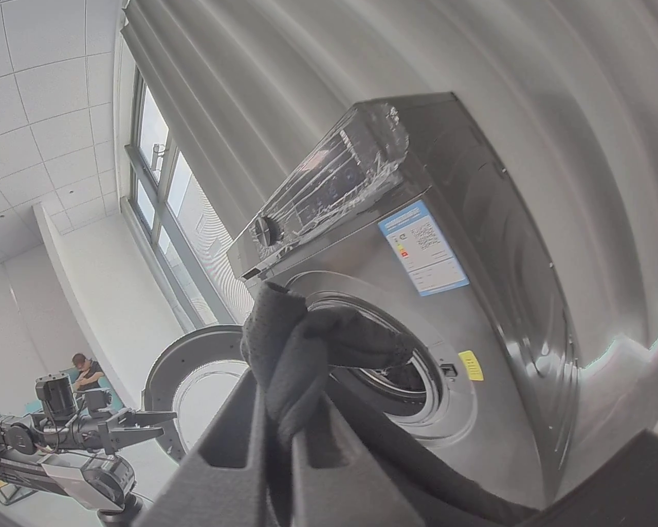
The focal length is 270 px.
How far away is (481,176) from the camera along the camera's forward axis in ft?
1.34

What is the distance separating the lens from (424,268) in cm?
32.0

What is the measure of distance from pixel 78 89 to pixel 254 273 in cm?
250.3

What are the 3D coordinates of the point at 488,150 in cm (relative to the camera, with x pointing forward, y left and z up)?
(50.7, -34.8, 22.6)

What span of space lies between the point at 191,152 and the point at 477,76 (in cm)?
134.7

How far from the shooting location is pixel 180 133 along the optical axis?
4.019ft

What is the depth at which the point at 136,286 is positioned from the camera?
327.2 cm

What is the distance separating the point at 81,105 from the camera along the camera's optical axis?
147.8cm

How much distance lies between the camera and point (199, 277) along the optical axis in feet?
8.82

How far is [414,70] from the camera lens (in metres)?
0.57

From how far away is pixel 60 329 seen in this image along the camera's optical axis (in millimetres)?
2498

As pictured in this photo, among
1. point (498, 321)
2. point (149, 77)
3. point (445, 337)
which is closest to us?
point (498, 321)

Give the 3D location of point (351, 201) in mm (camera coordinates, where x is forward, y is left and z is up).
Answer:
(327, -29, 76)

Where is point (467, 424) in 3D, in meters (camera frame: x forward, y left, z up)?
(0.407, -0.240, -0.274)

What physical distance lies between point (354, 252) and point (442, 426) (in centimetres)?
37.7

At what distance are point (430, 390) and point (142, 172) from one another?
3.29 m

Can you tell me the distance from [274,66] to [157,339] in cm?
379.1

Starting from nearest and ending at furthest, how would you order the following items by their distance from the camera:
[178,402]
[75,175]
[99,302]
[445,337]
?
[445,337]
[178,402]
[75,175]
[99,302]

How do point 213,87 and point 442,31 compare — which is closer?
point 442,31

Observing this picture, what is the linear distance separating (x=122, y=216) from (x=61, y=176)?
56.28 inches

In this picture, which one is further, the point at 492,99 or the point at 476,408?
the point at 492,99

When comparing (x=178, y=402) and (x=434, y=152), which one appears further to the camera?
(x=178, y=402)

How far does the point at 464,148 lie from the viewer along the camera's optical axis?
0.41 m
